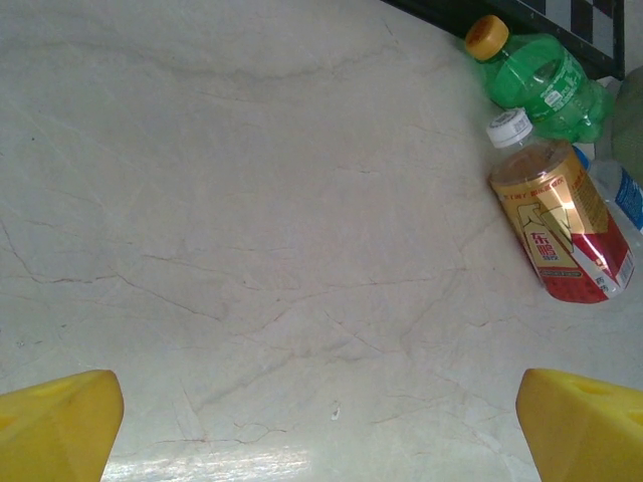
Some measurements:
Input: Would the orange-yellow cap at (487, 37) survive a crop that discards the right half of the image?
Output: no
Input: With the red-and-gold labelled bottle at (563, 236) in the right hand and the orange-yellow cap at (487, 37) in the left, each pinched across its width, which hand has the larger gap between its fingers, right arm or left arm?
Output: right arm
